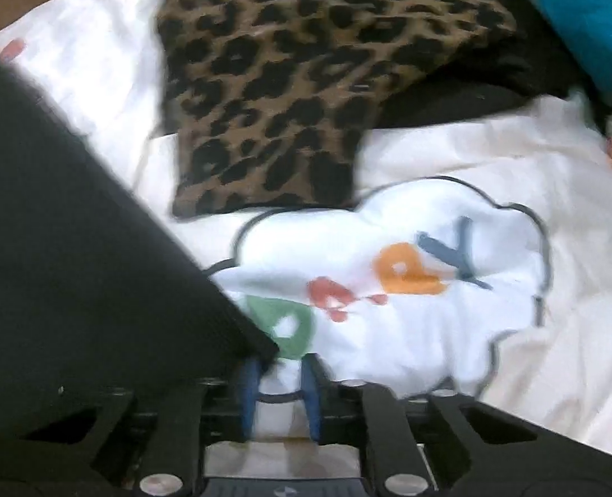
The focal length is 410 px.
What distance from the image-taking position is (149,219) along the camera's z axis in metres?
0.200

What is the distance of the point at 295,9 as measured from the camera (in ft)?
0.651

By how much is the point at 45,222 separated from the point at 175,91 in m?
0.108

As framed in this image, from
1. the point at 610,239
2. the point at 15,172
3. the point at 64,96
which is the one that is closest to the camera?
the point at 610,239

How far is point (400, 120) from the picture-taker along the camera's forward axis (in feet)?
0.714

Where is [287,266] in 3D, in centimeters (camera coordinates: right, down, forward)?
(-0.8, 0.8, 19.1)

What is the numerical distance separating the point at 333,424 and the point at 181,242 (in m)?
0.140

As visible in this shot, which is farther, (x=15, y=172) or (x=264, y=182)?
(x=15, y=172)

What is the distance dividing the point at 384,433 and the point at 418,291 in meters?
0.122

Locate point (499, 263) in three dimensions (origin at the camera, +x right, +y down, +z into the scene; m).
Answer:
(0.097, 0.007, 0.193)

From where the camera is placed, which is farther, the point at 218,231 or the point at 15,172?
the point at 15,172

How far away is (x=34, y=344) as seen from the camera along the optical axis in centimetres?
18.1

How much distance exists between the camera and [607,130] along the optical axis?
0.228 metres

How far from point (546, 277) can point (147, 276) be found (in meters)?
0.198

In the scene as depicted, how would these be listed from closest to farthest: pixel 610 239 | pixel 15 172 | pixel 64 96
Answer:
pixel 610 239 < pixel 15 172 < pixel 64 96

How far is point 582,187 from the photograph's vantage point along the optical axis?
0.194m

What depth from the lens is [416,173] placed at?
0.693 feet

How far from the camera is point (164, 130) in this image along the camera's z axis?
23.9 centimetres

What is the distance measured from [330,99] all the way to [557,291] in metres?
0.148

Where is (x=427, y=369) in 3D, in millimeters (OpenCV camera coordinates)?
(51, 50, 163)

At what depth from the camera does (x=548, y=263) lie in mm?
189

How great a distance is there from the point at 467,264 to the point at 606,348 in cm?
8.0

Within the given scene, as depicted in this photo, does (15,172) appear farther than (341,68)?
Yes
